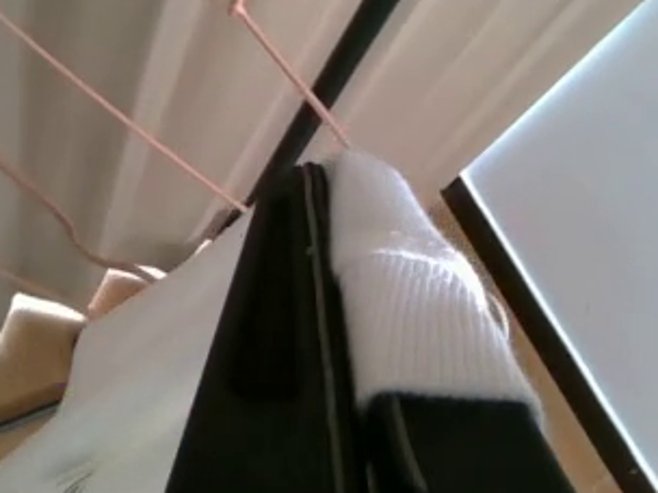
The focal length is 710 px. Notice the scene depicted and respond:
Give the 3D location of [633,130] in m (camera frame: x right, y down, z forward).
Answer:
(0.595, -0.230, 1.426)

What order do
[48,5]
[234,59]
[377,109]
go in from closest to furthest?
1. [48,5]
2. [234,59]
3. [377,109]

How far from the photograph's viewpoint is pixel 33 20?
664 millimetres

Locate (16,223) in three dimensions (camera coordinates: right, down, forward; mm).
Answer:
(-455, -33, 990)

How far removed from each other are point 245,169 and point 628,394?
104.7 cm

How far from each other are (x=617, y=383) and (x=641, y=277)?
27.8 cm

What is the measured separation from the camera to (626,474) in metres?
1.688

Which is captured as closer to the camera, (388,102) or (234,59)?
(234,59)

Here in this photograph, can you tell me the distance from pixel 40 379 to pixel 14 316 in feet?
0.447

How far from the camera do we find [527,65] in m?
1.352

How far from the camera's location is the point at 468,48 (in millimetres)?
1143

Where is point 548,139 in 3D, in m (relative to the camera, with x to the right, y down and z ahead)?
(0.483, -0.240, 1.598)

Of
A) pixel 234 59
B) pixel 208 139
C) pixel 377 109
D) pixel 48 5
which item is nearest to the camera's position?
pixel 48 5

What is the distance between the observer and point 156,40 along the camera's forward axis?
0.712 metres

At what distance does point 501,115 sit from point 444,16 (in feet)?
1.943

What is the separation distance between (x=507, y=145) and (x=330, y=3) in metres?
0.948

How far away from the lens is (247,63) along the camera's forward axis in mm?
896

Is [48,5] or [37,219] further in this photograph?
[37,219]

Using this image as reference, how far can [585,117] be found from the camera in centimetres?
150.6

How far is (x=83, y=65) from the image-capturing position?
735 millimetres

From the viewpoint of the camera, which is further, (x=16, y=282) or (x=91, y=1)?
(x=16, y=282)

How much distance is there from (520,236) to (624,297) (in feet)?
0.929

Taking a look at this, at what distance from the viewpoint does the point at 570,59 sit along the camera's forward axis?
1433 mm
